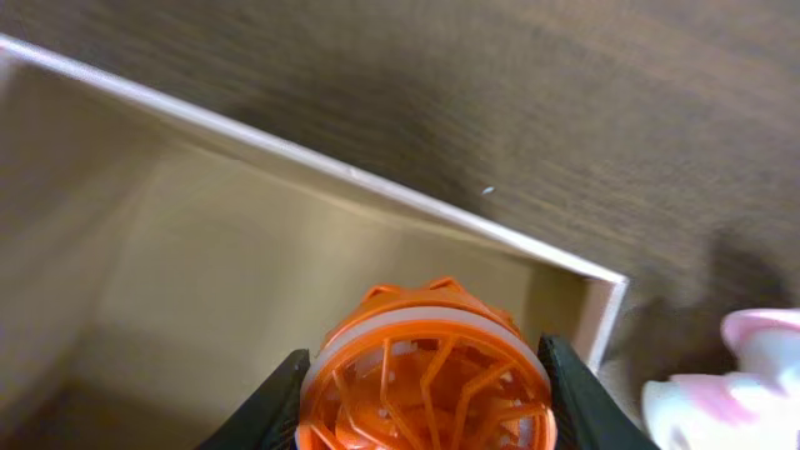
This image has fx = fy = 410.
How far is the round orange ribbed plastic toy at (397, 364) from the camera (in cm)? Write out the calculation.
Physical size: about 4.6 cm
Edges: (313, 364), (540, 364)
Apparent size = 540 - 313 = 227 px
Depth = focal length * physical size / apparent size = 410 * 4.6 / 227 = 8.3 cm
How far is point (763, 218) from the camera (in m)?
0.227
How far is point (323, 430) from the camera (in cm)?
8.0
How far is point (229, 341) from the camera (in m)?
0.202
